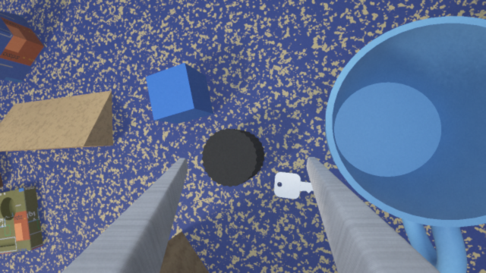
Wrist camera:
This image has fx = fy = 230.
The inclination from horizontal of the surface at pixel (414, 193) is 83°.
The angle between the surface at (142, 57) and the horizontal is 0°.
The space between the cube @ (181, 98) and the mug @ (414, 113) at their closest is 4 inches.
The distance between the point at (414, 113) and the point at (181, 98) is 6 inches.
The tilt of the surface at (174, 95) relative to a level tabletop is 0°.
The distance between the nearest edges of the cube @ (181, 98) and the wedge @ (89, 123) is 3 inches.
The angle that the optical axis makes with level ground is 74°.
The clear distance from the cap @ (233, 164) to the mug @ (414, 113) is 2 inches.
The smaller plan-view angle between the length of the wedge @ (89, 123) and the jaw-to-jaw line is 2°.
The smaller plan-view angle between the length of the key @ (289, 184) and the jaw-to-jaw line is 5°.
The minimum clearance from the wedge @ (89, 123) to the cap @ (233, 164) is 4 inches.
